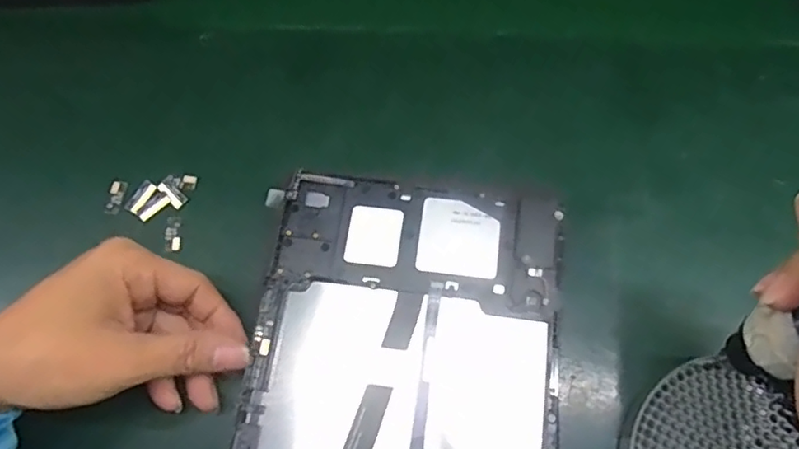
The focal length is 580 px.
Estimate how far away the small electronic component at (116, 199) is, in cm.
34.3
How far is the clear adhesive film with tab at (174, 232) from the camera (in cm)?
33.5
